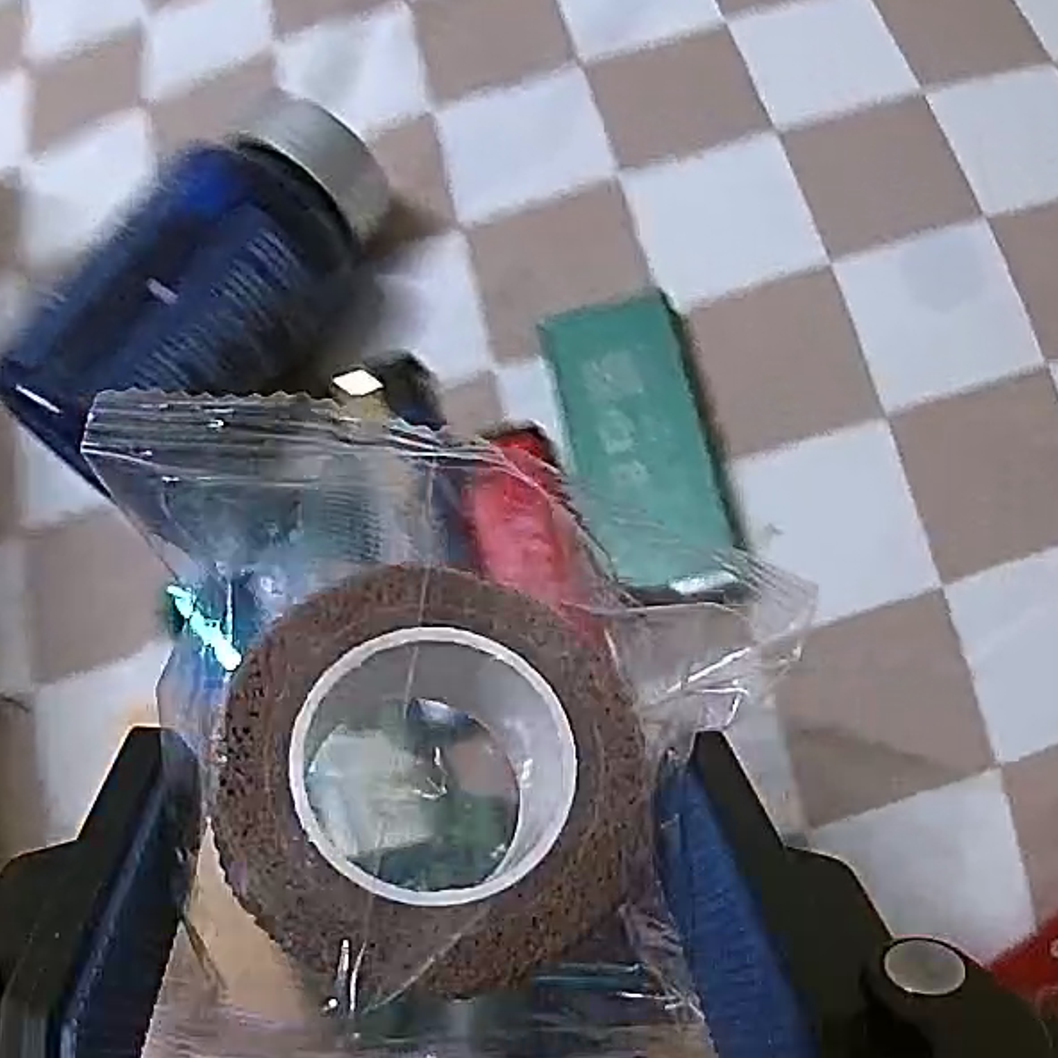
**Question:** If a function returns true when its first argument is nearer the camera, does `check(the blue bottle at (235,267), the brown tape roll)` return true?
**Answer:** no

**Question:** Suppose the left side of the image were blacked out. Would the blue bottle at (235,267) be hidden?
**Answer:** yes

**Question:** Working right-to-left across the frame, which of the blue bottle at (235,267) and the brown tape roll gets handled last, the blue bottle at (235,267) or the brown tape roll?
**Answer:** the blue bottle

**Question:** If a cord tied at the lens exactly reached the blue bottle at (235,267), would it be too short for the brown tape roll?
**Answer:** no

